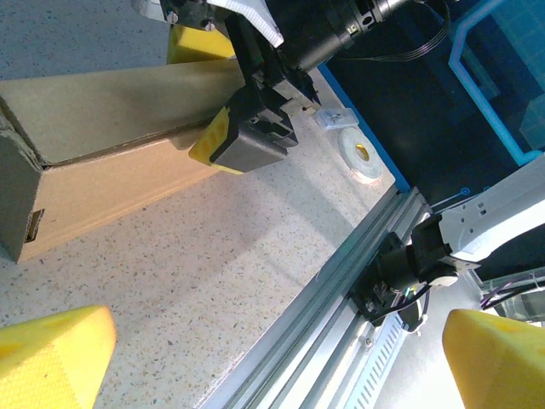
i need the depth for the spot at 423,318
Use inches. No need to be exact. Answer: 22 in
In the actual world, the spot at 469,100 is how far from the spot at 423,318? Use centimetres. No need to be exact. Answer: 44 cm
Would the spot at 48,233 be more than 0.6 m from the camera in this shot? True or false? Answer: false
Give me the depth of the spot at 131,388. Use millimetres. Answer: 276 mm
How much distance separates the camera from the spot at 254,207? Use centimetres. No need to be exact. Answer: 45 cm
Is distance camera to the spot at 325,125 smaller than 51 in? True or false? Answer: true
